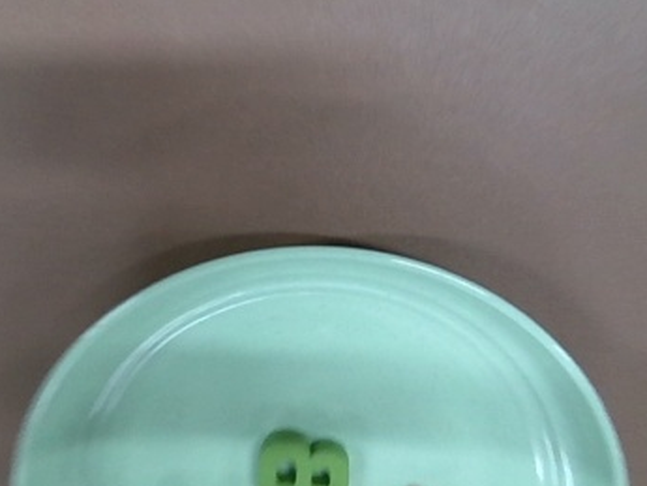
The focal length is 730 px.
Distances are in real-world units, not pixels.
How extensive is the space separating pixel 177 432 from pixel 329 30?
5.53 inches

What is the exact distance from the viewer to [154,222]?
0.229m

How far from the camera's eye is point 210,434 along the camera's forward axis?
0.246 meters

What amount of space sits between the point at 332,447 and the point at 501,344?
0.216 ft

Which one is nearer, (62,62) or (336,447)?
(62,62)

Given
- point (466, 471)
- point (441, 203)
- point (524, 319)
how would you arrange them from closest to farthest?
point (524, 319), point (441, 203), point (466, 471)

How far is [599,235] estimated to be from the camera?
0.231 m

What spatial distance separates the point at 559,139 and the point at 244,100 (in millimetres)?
94

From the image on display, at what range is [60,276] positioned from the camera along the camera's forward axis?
23.4 cm

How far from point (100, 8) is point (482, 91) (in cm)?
11.5

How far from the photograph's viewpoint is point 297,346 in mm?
237

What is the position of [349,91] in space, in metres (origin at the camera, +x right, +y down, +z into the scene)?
(0.007, -0.045, 0.219)

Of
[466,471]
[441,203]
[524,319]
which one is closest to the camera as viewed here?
[524,319]

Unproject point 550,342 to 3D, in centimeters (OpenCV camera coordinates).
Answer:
(6.4, 2.9, 21.0)

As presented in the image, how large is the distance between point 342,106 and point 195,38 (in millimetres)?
47

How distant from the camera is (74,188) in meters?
0.226

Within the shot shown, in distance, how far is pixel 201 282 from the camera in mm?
213

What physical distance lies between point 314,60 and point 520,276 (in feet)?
0.305

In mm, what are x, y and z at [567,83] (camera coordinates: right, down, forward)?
(70, -46, 219)

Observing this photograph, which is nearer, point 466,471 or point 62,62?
point 62,62

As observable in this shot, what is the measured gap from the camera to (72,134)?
0.727 feet

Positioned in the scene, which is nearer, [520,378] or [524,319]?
[524,319]

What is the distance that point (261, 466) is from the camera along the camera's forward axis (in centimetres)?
24.1
